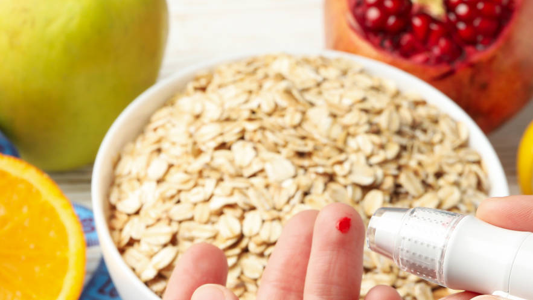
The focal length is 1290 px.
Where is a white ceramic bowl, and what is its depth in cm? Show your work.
Position in the image: (164, 92)
Edges: (95, 203), (456, 106)
Size in pixels = √((456 - 95)² + (203 - 106)²) = 374 px
Actual size ≈ 13.0 cm
Depth = focal length · actual size / size in pixels = 1290 · 13.0 / 374 = 44.8 cm
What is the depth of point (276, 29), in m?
0.539
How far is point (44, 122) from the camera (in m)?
0.464
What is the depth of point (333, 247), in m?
0.376
